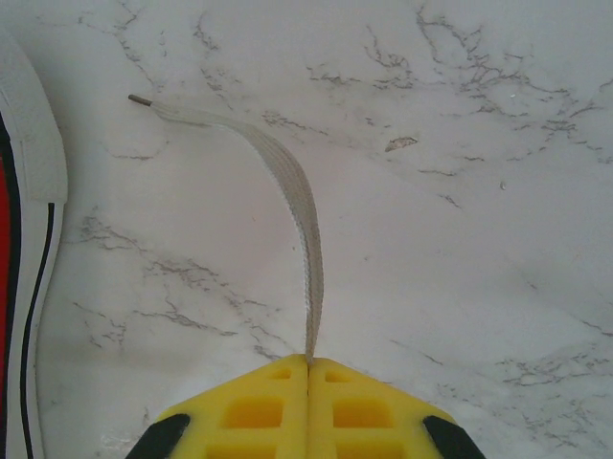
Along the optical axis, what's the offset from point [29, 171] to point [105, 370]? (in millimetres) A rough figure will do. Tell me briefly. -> 27 millimetres more distance.
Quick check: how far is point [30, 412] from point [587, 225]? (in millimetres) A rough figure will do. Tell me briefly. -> About 261 millimetres, straight-line.
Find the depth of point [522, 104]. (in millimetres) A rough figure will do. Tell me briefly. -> Somewhere near 168 millimetres.
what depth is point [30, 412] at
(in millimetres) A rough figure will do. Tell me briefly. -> 166 millimetres or so.
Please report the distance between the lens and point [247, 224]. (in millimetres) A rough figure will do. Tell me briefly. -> About 169 millimetres.
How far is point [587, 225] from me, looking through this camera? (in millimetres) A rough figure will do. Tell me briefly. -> Around 165 millimetres.
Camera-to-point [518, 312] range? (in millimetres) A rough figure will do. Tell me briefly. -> Its depth is about 165 millimetres.
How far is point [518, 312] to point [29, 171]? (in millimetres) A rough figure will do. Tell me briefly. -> About 208 millimetres, straight-line.
